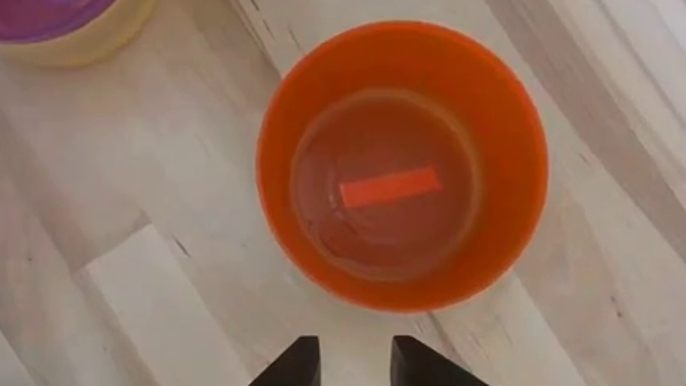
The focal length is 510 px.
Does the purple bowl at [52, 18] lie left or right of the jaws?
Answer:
left
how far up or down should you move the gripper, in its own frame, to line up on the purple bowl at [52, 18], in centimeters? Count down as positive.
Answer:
-8.3
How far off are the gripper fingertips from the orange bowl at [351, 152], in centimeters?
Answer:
16.1
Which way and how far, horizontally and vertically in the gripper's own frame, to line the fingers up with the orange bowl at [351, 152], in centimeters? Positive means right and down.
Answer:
(0.7, -2.0)
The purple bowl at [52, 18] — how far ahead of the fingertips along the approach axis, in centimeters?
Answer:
17.9
